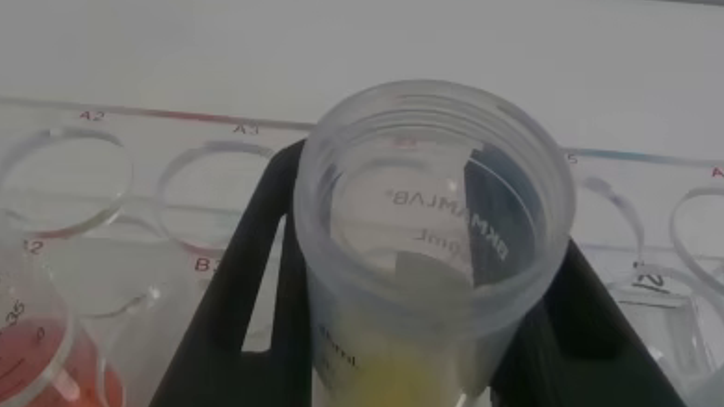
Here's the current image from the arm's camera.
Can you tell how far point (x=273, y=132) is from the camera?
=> 23.8cm
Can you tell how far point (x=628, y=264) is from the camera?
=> 20.8cm
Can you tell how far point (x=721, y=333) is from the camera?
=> 19.5cm
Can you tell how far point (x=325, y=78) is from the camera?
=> 25.9cm
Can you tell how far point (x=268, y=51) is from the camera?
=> 26.8cm
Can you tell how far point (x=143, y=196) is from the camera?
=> 21.6cm
